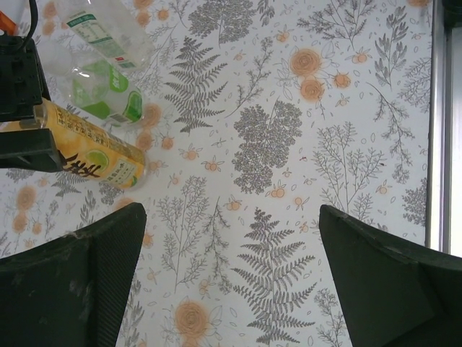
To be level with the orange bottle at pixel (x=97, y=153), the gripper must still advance 125 millimeters.
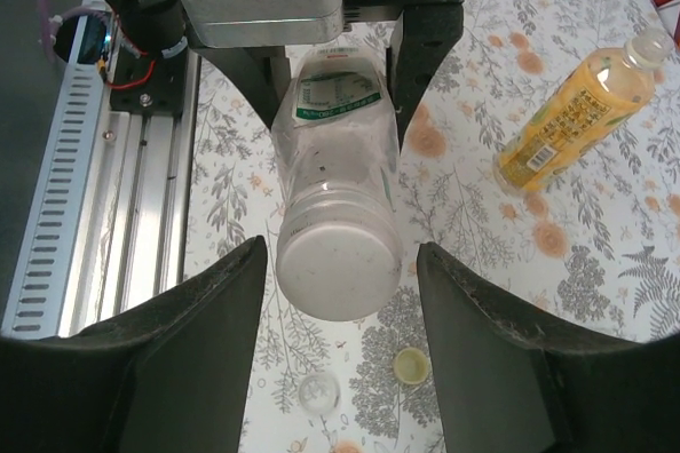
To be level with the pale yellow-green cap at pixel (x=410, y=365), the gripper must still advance 59 millimeters.
